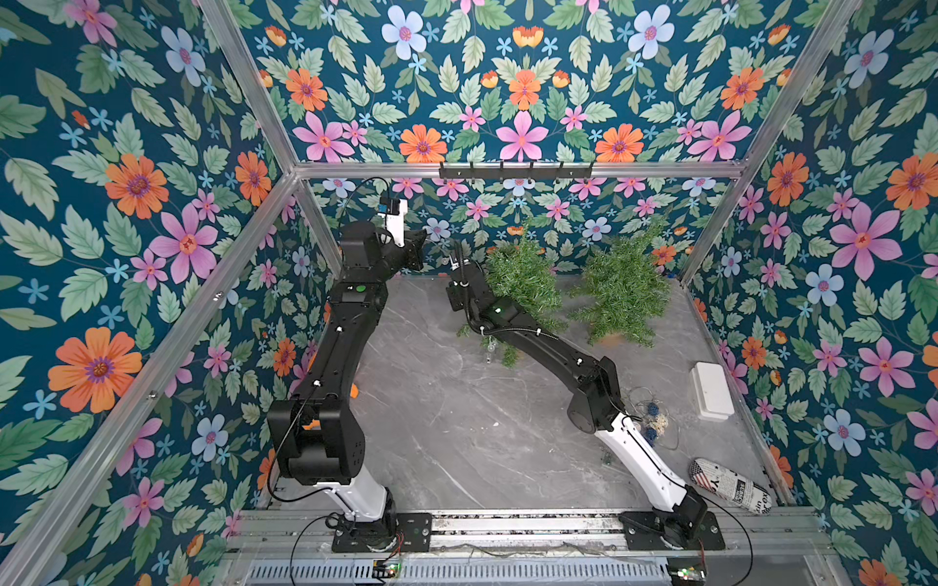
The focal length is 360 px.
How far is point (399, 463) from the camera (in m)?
0.852
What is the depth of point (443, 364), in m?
1.021
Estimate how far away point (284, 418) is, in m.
0.438
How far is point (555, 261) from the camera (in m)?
1.216
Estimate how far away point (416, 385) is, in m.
0.976
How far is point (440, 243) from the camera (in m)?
1.169
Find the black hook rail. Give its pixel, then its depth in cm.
(446, 173), 93.3 cm
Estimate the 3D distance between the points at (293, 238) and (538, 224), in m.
0.705
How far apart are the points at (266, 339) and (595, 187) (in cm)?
95.7
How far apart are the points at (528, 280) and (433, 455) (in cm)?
47.6
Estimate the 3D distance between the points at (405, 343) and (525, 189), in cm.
56.9
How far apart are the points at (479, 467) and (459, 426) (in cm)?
11.2
